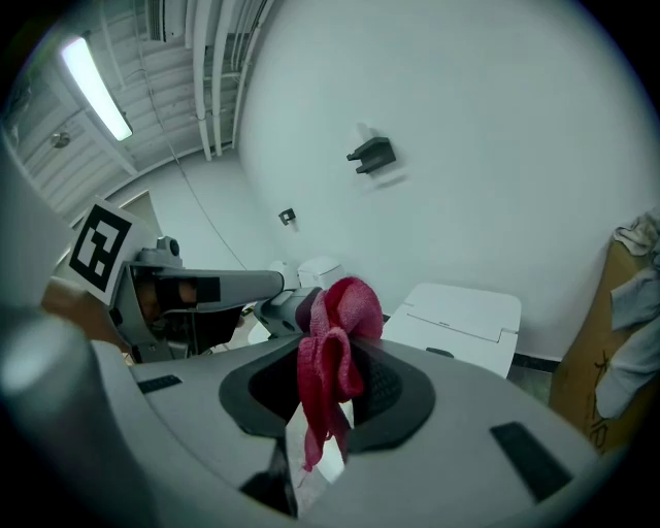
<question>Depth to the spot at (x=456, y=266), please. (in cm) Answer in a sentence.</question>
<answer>I'd estimate 54 centimeters.</answer>
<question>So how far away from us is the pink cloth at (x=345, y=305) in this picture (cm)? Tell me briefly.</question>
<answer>Close to 10 centimeters.</answer>
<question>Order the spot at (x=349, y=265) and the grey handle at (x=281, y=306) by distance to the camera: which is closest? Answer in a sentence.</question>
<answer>The closer one is the grey handle at (x=281, y=306).</answer>
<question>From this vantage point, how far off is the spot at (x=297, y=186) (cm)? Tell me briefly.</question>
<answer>Roughly 118 centimeters.</answer>
